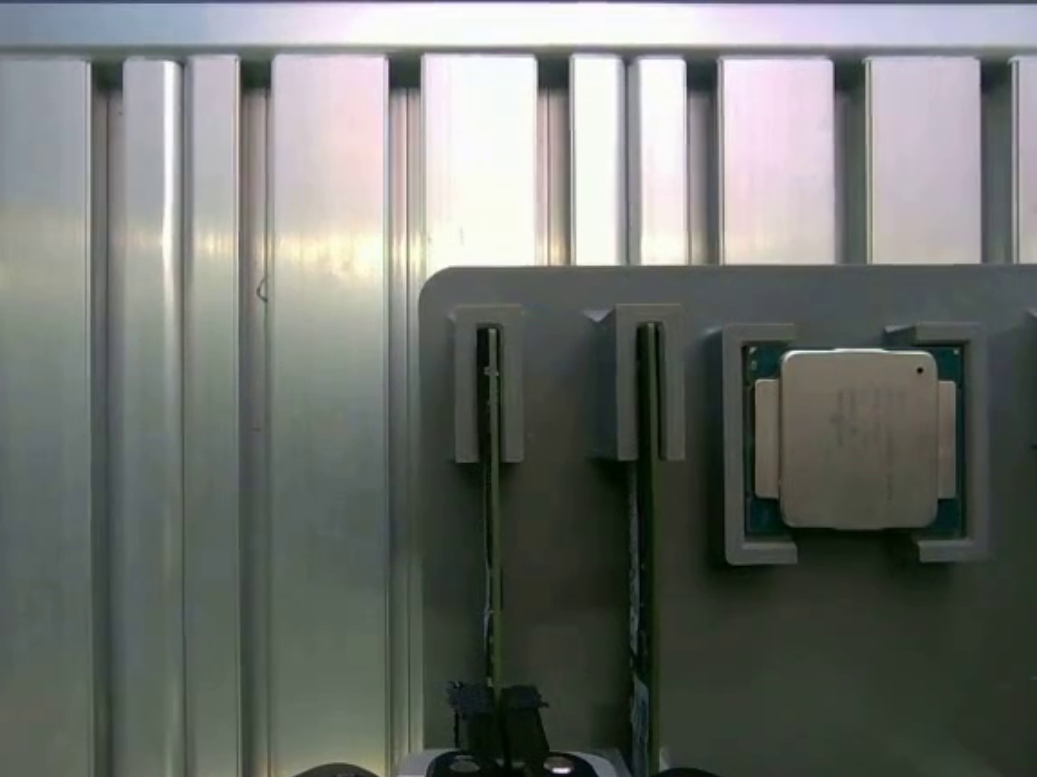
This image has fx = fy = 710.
Hey, how wide's the square silver processor in m? Return JSON. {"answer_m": 0.038}
